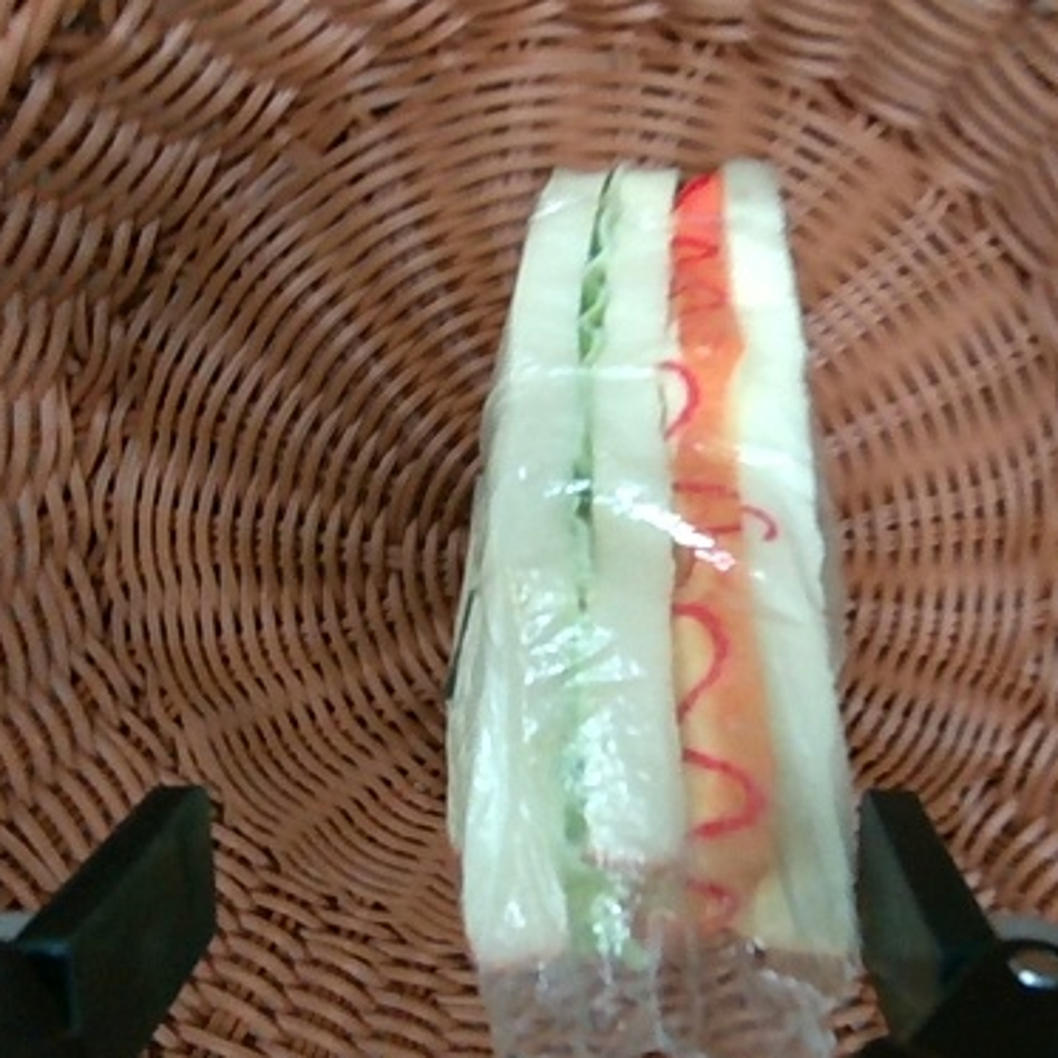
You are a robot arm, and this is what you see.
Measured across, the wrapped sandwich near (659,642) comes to 55 mm.
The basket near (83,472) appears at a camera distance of 243 mm.
